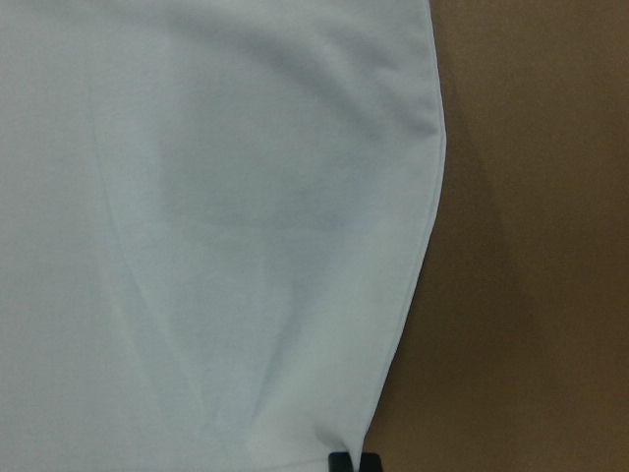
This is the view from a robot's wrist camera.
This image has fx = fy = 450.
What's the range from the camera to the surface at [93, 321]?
25cm
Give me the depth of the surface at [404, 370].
22cm
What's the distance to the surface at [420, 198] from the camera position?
23cm
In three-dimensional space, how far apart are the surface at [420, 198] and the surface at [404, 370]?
9cm
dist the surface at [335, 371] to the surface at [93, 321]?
14cm
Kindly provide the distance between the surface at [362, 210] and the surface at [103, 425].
18cm
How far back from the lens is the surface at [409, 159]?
23cm
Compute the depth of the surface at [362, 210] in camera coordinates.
23cm
